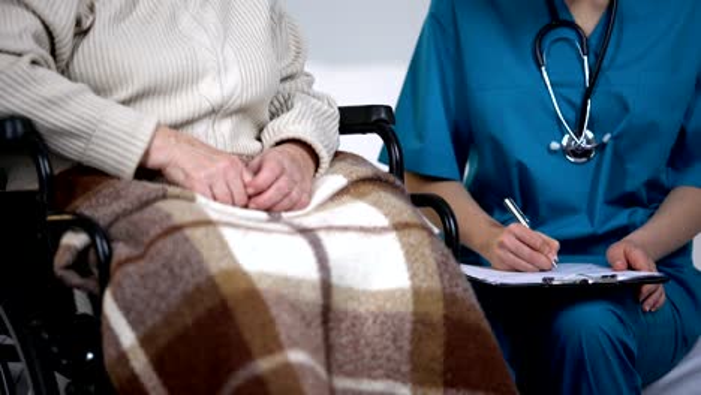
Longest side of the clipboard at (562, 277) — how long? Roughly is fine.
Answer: 0.3 meters
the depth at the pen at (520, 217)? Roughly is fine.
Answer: 2.2 meters
